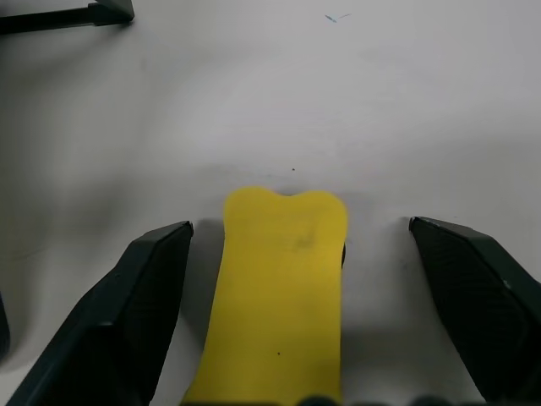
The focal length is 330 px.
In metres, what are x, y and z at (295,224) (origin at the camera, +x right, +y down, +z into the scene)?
(0.008, 0.006, 0.091)

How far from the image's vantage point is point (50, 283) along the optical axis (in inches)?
3.91

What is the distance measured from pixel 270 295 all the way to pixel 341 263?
25 millimetres

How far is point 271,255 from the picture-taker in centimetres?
8.8

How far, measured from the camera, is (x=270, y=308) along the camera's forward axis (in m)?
0.077

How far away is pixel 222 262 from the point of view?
0.279 ft

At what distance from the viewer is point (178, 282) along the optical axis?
85 millimetres

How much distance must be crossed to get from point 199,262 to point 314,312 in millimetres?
39

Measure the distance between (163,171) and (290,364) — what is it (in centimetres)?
7.6

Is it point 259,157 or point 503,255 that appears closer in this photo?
point 503,255

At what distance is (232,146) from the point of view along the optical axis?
12.0 centimetres

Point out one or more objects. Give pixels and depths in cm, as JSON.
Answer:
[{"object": "eraser", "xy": [282, 296], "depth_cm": 7.8}]

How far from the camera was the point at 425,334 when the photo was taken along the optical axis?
88mm

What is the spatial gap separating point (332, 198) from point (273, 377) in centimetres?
4.8

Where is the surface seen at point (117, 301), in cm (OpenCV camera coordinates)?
(-2.7, 1.8, 6.1)

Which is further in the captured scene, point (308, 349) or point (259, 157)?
point (259, 157)

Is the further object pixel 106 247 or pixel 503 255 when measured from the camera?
pixel 106 247

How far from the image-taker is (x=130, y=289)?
6.3 cm
